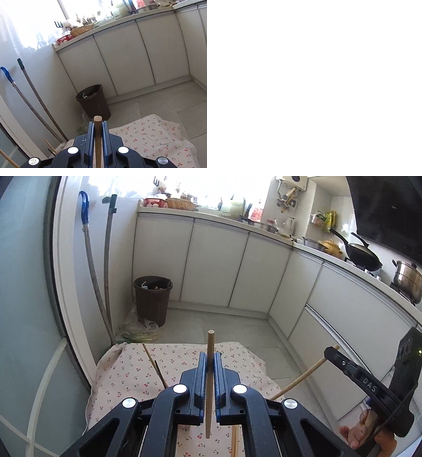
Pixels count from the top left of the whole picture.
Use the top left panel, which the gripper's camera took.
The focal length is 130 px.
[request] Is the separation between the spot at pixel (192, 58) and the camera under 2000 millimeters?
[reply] yes
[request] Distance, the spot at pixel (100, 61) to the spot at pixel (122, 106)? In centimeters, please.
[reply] 49.1 centimeters
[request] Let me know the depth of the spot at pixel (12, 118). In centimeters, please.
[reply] 43.7 centimeters
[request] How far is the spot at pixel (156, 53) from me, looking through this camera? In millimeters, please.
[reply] 1072 millimeters
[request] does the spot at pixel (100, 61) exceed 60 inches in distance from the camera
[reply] no
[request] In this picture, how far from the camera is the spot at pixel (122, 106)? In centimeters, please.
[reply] 125.2 centimeters
